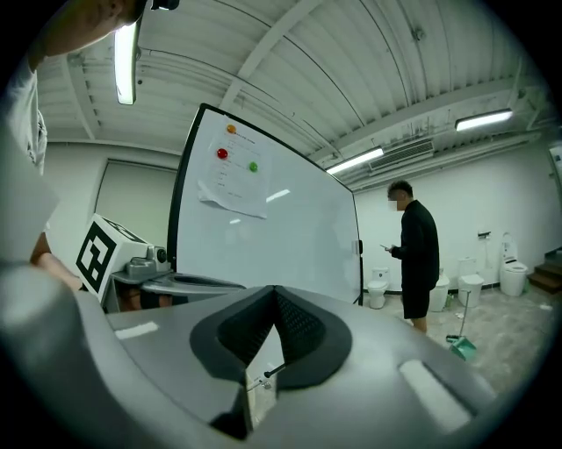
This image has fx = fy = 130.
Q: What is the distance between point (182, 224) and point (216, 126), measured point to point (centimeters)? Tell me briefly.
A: Measured point to point, point (182, 224) and point (216, 126) are 31.2 cm apart.
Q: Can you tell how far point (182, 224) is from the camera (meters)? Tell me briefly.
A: Seen from the camera, point (182, 224) lies at a depth of 0.253 m.
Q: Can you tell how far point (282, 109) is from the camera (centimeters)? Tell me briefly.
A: Measured from the camera, point (282, 109) is 143.9 cm away.
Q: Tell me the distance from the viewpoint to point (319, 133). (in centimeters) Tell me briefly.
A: The distance between the lens and point (319, 133) is 159.4 cm.
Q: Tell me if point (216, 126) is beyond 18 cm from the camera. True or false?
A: true
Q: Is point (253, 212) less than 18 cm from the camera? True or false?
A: false
